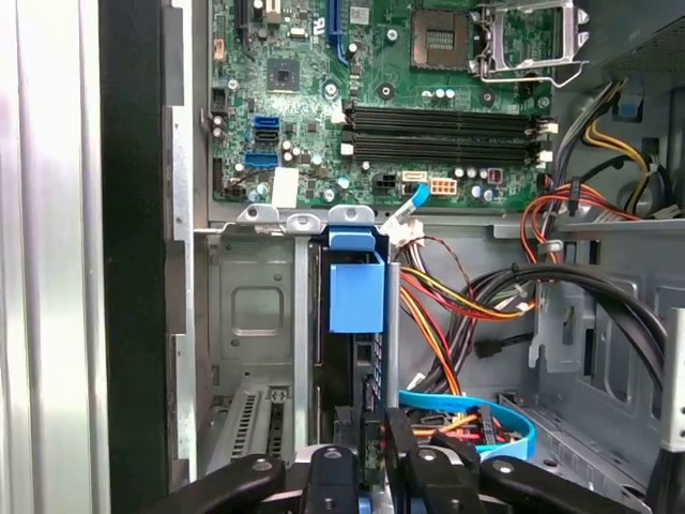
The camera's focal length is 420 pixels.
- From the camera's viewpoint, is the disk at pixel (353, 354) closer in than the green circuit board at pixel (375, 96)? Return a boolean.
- True
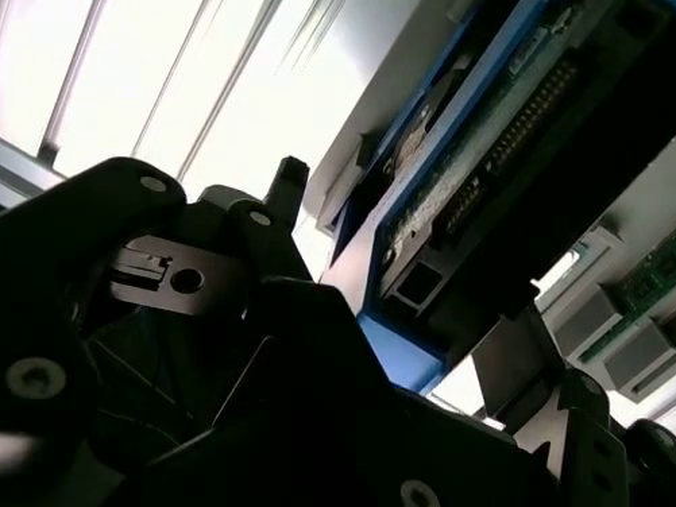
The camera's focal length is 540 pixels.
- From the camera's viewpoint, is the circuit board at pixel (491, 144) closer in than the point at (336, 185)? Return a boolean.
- True
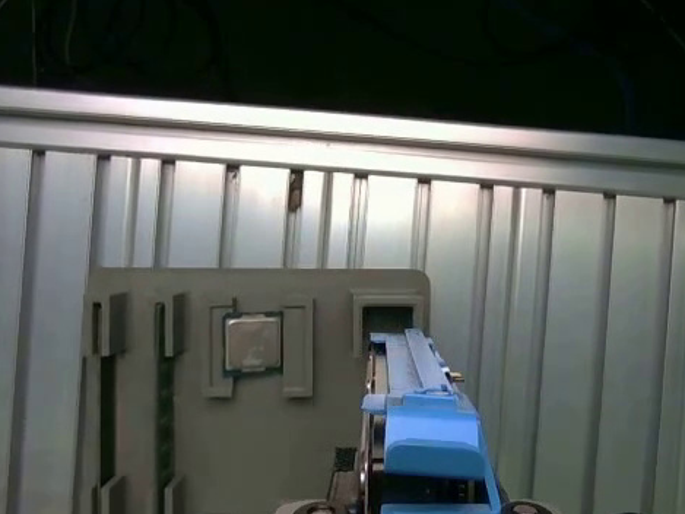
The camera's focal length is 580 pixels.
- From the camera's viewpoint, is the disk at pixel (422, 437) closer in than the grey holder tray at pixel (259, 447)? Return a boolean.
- True
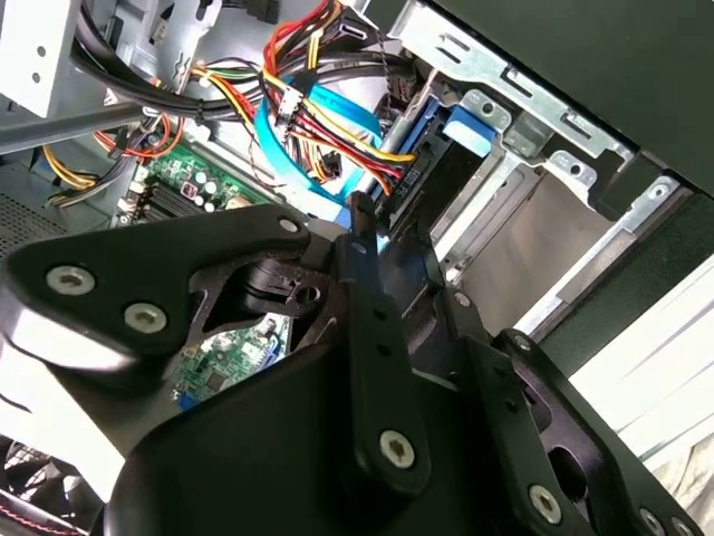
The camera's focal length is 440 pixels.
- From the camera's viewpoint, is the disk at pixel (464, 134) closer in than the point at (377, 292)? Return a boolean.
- False
